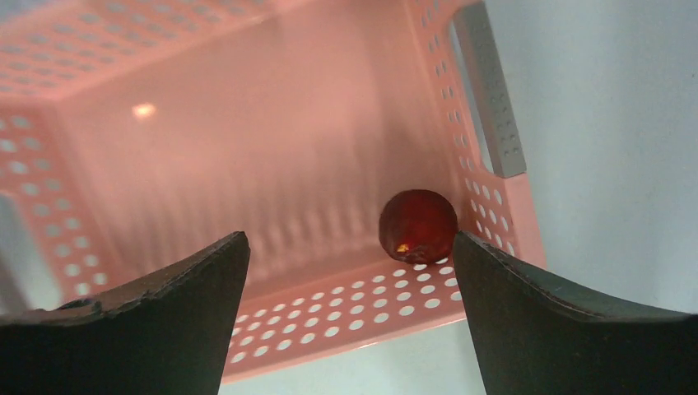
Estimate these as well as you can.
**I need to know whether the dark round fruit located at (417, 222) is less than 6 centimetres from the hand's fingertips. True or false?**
false

